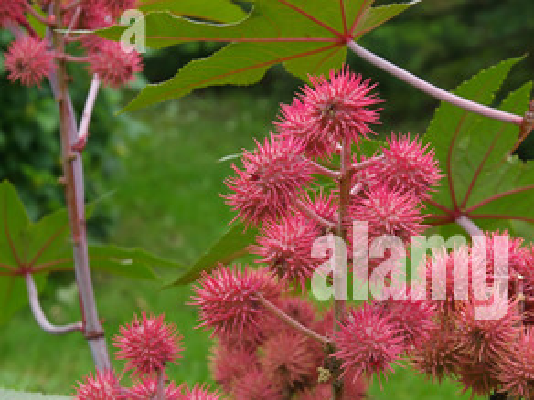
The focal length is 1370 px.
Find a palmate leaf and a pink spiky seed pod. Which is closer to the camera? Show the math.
Palmate leaf: at (516, 178), depth: about 52.6 cm
Pink spiky seed pod: at (331, 112), depth: about 40.2 cm
Compare the depths: 40.2 < 52.6
Closer to the camera: pink spiky seed pod
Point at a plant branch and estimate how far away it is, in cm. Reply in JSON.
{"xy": [337, 378], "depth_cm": 40.4}
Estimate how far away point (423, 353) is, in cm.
42.4
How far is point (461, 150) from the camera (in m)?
0.523
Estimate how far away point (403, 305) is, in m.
0.409
